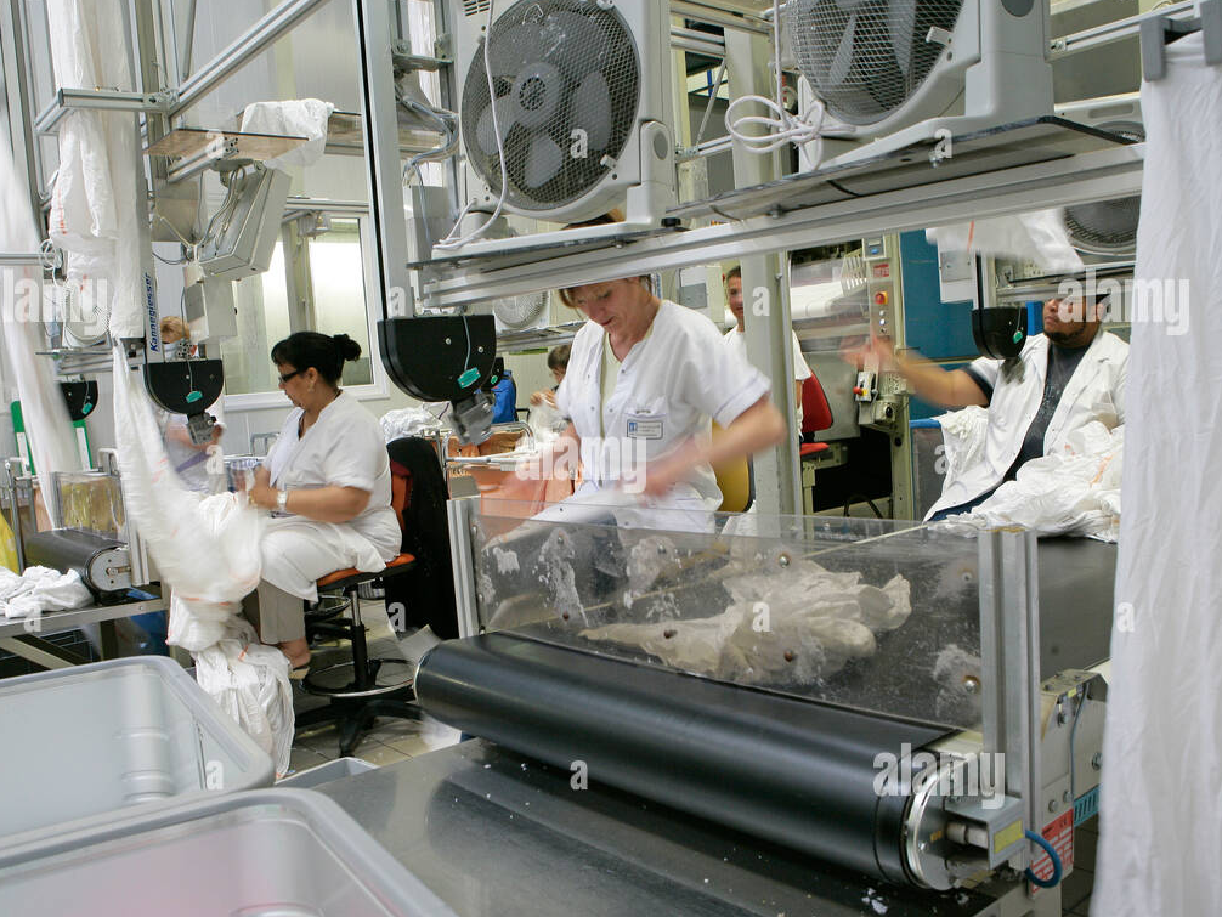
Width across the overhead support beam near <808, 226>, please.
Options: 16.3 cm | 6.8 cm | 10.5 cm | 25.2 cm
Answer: 6.8 cm
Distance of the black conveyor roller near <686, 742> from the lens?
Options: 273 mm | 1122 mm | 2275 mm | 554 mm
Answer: 2275 mm
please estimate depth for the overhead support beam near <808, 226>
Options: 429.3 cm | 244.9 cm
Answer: 244.9 cm
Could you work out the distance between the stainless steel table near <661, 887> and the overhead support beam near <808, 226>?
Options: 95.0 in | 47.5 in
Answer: 47.5 in
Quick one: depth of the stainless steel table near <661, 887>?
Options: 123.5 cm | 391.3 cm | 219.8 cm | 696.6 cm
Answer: 219.8 cm
